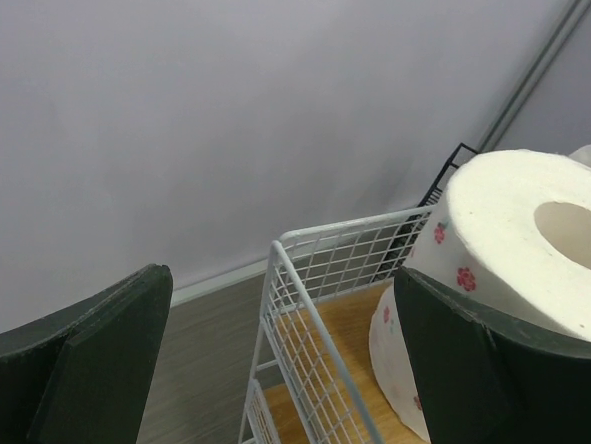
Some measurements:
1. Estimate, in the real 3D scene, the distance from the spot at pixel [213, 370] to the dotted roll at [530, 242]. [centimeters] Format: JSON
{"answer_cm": 56.6}
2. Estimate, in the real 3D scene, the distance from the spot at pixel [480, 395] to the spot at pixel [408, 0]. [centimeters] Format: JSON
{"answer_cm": 54.1}
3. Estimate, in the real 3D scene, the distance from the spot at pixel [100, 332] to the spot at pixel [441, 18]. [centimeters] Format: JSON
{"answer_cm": 61.5}
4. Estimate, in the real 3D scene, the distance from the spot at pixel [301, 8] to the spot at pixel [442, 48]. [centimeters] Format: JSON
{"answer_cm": 27.4}
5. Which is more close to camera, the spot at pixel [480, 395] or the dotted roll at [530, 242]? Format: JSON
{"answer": "spot at pixel [480, 395]"}
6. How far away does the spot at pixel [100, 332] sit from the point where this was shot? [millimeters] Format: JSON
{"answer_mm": 92}
